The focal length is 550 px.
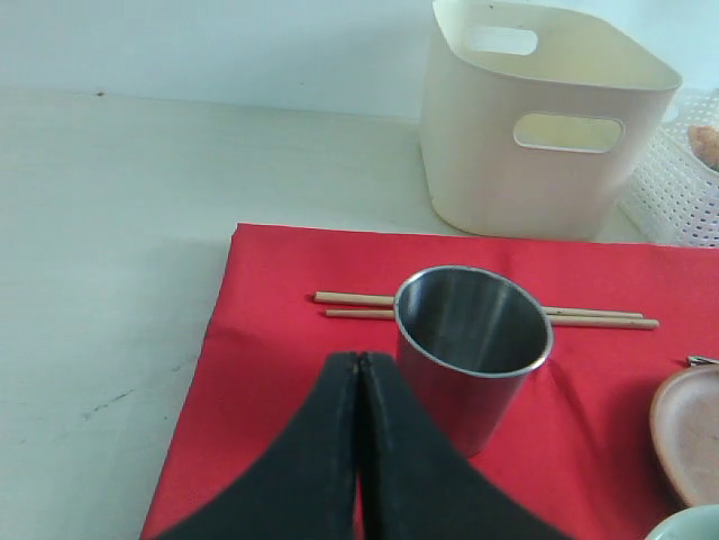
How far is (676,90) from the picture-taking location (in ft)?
1.312

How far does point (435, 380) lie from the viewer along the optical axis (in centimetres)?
25.6

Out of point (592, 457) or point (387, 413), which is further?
point (592, 457)

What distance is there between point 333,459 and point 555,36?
605 millimetres

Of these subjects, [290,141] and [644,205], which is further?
[290,141]

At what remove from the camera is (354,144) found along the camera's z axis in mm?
601

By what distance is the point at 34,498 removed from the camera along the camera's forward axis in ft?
0.864

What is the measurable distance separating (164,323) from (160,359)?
30 mm

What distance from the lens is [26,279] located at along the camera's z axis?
1.261 ft

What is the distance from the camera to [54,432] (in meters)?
0.292

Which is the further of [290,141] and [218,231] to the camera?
[290,141]

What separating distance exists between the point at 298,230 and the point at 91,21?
1.232 ft

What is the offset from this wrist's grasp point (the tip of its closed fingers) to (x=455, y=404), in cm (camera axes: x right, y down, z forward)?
(4.4, 4.3, 14.0)

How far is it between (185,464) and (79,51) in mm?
525

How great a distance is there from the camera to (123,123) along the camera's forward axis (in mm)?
592

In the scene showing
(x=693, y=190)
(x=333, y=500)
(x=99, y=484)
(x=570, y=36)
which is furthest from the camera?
(x=570, y=36)

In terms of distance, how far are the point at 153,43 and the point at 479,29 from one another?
356mm

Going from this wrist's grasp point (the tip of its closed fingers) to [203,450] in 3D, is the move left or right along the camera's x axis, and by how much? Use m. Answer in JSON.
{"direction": "left", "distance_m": 0.078}

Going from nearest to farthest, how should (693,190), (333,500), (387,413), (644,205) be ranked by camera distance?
(333,500) < (387,413) < (693,190) < (644,205)

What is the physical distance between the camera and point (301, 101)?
0.655 metres

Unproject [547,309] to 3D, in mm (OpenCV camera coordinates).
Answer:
(132, 45, 386)

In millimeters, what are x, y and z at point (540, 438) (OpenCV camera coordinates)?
(101, 106, 306)

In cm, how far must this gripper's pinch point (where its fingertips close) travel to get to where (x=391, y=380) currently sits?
2.1

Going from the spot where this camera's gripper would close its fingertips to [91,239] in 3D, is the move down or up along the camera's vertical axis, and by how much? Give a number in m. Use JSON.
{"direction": "up", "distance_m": 0.037}

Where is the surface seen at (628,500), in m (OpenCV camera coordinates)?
(0.137, 0.129, 0.283)

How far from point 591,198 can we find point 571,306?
10.2 centimetres

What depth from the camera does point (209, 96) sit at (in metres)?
0.650
